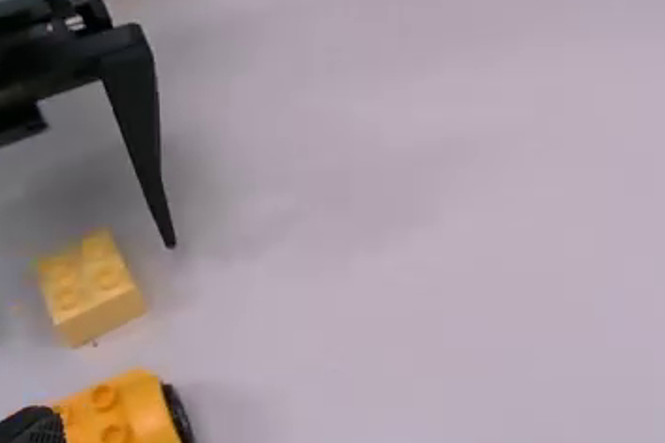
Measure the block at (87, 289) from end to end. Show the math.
Physical size ≈ 3.7 cm
Opposite edges: (68, 251), (108, 331)
Size in the image = √((108 − 68)² + (331 − 251)²) = 89 px
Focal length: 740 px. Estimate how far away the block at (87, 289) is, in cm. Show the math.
Depth = focal length × physical size / size in the image = 740 × 3.7 / 89 = 30.8 cm
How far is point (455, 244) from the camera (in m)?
0.325
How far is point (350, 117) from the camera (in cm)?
37.8
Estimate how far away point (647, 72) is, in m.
0.404
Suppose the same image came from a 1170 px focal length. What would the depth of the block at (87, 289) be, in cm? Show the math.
Depth = focal length × physical size / size in the image = 1170 × 3.7 / 89 = 48.6 cm
